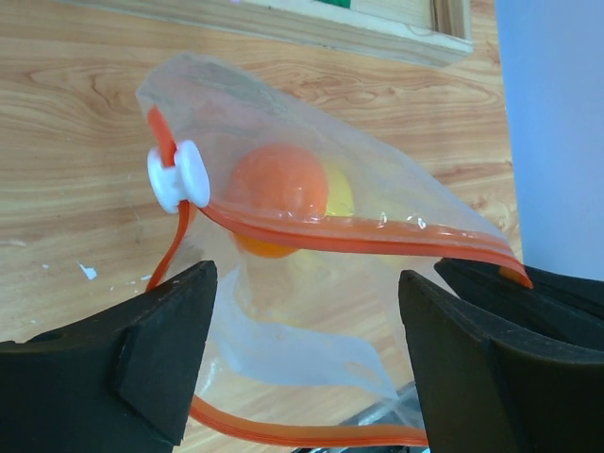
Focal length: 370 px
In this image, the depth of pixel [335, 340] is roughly 16.0 in.
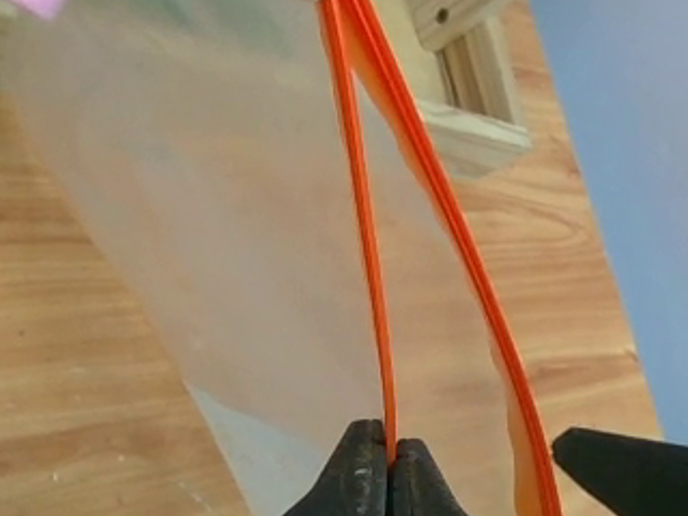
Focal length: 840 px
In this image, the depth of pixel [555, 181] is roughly 27.0 in.
